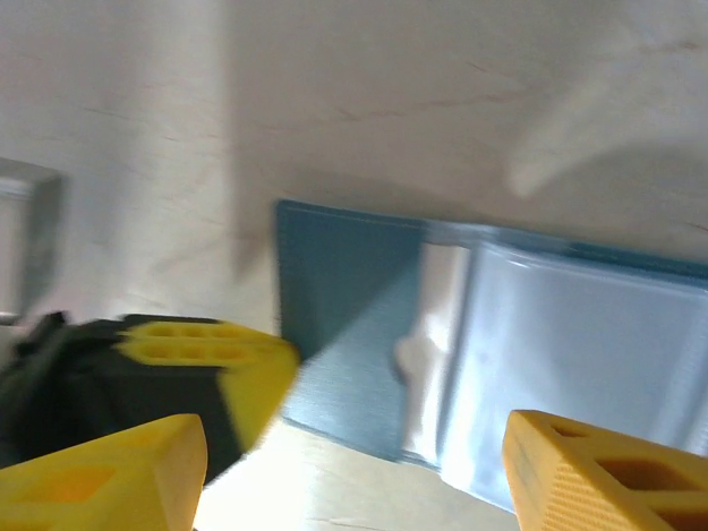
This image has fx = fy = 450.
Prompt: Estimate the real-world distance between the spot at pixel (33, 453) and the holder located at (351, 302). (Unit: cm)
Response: 10.9

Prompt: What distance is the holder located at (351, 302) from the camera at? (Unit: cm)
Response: 17.5

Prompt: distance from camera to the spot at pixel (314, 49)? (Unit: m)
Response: 0.157

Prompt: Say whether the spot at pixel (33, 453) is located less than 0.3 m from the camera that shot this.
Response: Yes.

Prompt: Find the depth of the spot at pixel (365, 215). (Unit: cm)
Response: 16.3

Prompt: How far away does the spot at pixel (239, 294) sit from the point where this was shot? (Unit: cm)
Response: 20.6

